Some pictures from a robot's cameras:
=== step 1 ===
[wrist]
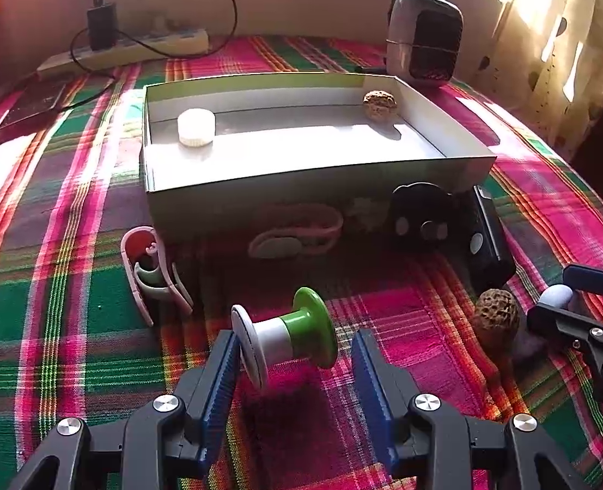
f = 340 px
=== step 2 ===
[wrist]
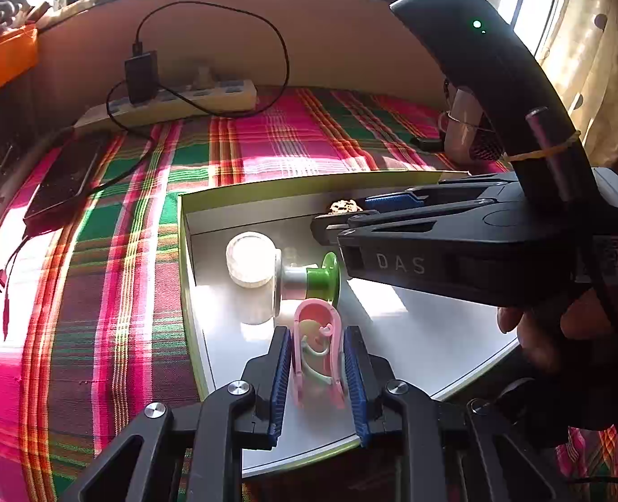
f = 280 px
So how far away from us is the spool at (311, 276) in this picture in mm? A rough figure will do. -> 131 mm.
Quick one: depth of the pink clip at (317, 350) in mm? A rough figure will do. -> 118 mm.
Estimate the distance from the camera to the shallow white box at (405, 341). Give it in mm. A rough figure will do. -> 144 mm.
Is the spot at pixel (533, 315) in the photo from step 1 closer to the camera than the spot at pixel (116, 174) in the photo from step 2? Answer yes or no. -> Yes.
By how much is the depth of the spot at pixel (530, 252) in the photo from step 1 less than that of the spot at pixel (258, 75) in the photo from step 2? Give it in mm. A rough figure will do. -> 184 mm.
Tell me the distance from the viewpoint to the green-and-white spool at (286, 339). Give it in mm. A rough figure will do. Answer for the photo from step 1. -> 112 mm.
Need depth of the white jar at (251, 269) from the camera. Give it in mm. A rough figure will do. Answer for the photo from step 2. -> 144 mm.
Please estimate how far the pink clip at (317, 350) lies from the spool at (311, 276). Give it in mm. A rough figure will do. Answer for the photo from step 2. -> 35 mm.
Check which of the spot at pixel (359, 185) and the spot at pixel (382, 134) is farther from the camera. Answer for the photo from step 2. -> The spot at pixel (382, 134).
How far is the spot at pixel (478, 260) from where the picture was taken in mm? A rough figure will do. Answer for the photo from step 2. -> 63 mm.
